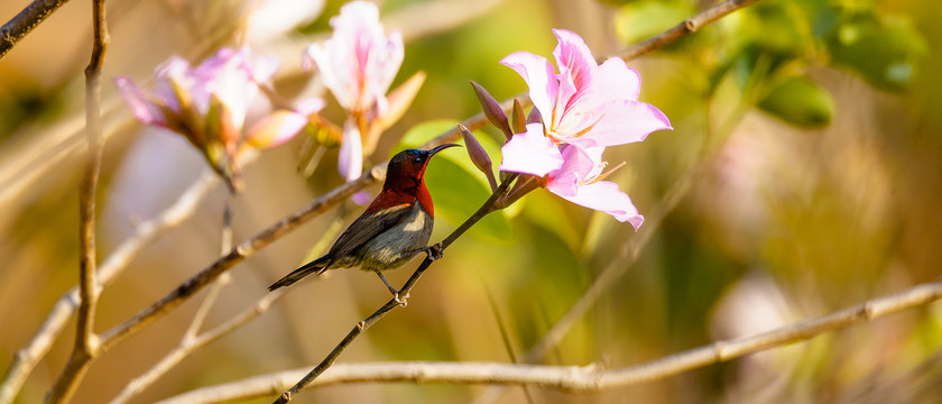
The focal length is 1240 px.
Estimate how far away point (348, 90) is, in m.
0.700
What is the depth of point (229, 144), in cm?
71.5
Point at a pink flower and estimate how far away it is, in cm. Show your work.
Position in the image: (213, 107)
Opposite edges: (119, 86), (305, 122)
Span in the image = √((305 - 119)² + (122 - 86)²) = 189 px
Real span ≈ 11.0 cm
Distance from the camera = focal length × real span / span in the image = 1240 × 11.0 / 189 = 72.2 cm
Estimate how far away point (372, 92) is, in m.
0.696
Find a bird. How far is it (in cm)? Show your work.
Position in the image: (385, 225)
Opposite edges: (273, 290), (454, 144)
Span in the image = √((454 - 273)² + (290 - 144)²) = 233 px
Real span ≈ 10.8 cm
Distance from the camera = focal length × real span / span in the image = 1240 × 10.8 / 233 = 57.5 cm
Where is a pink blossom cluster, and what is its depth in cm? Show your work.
Position in the image: (578, 124)
Opposite edges: (560, 29), (596, 209)
Span in the image = √((596 - 560)² + (209 - 29)²) = 184 px
Real span ≈ 7.8 cm
Distance from the camera = focal length × real span / span in the image = 1240 × 7.8 / 184 = 52.6 cm
